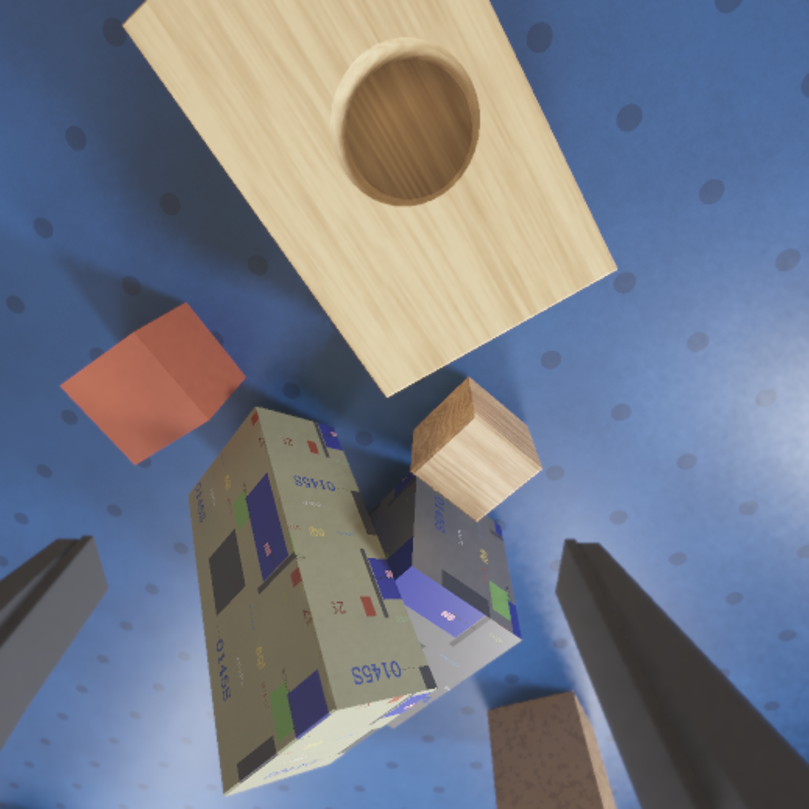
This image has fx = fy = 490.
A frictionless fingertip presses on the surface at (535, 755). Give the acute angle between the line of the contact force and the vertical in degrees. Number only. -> 90
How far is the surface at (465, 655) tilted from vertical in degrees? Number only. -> 90
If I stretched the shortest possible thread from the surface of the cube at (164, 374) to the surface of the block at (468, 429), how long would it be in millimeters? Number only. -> 67
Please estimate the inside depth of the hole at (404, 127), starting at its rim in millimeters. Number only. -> 25
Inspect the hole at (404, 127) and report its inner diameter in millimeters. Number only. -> 33
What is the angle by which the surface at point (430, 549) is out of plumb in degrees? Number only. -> 0
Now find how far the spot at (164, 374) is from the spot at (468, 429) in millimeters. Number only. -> 96
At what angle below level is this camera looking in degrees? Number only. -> 63
